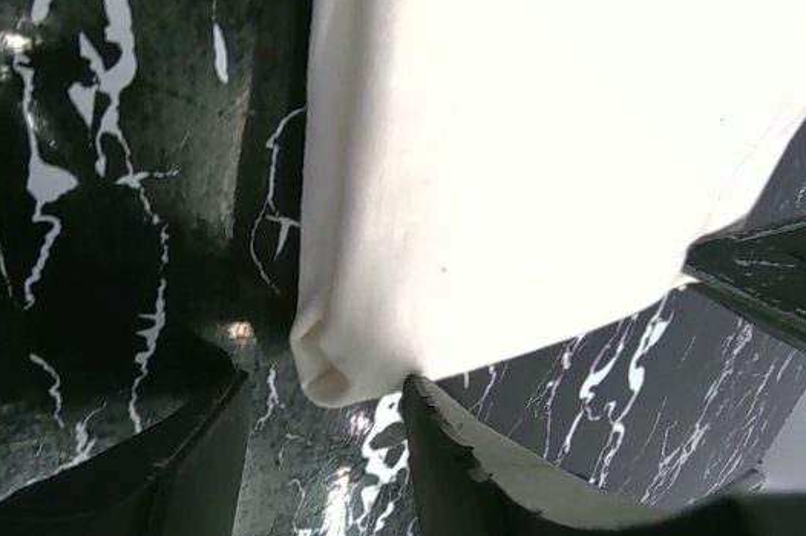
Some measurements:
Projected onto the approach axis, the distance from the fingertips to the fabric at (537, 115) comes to 2.3 inches.
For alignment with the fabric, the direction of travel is right.
